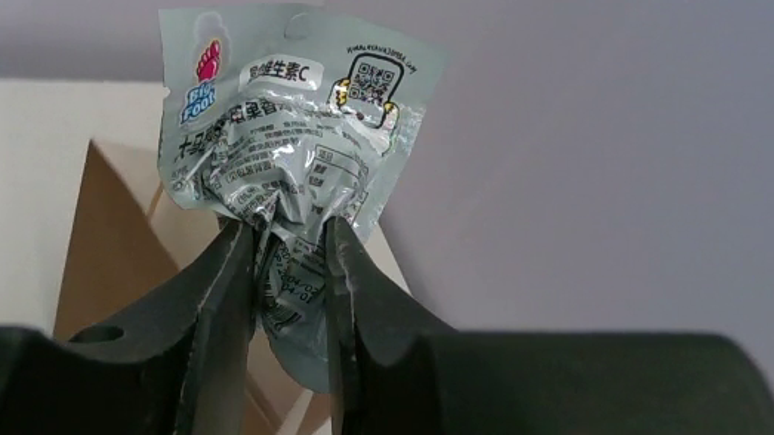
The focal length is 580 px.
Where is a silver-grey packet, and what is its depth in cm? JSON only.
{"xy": [295, 104], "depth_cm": 14.4}
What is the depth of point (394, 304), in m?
0.090
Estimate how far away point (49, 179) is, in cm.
63.5
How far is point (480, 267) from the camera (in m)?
0.612
